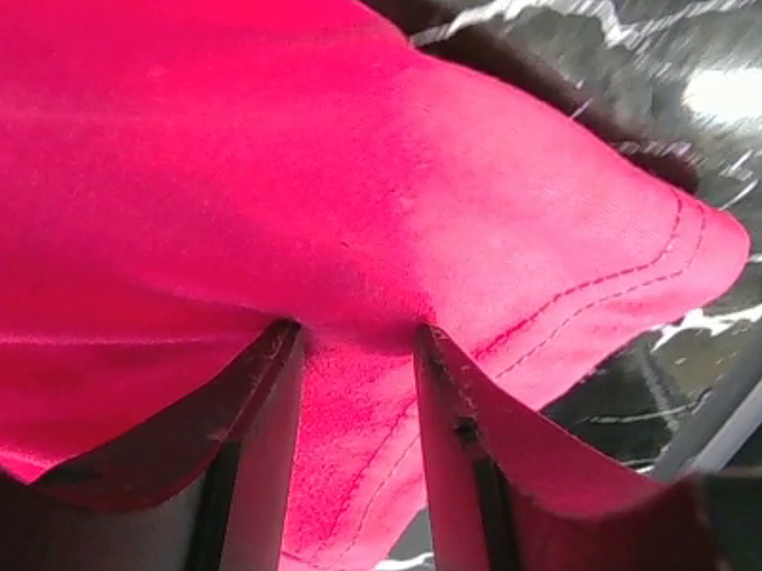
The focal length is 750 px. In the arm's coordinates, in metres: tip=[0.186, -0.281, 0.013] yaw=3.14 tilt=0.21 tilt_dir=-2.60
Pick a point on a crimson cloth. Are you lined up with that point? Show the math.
Crimson cloth: pixel (75, 137)
Where the gripper would land: (353, 341)
Error right in the picture ≈ -0.041 m
Error up in the picture ≈ 0.055 m
Picture right, in the arm's axes = (cos(yaw), sin(yaw)) = (cos(3.14), sin(3.14)) = (-1.000, 0.002)
Picture up, in the arm's axes = (-sin(yaw), cos(yaw)) = (-0.002, -1.000)
Move = error right · picture right + error up · picture up = -0.041 · (-1.000, 0.002) + 0.055 · (-0.002, -1.000) = (0.041, -0.055) m
Goal = tip + move = (0.186, -0.281) + (0.041, -0.055) = (0.227, -0.336) m
Length of the move = √(0.041² + (-0.055)²) = 0.069 m
Lined up (within 0.02 m)? 0.069 ≥ 0.02, so no
